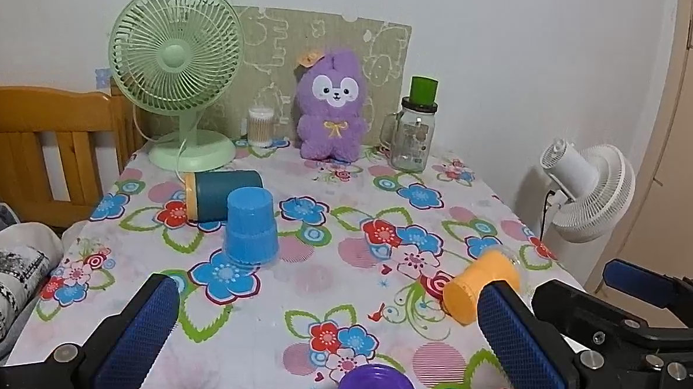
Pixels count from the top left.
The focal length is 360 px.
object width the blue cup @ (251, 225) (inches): 2.4
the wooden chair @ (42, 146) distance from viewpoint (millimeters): 688
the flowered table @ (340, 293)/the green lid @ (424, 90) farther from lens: green lid
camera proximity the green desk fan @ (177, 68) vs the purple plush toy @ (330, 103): green desk fan
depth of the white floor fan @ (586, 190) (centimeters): 76.0
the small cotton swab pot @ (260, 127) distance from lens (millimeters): 739
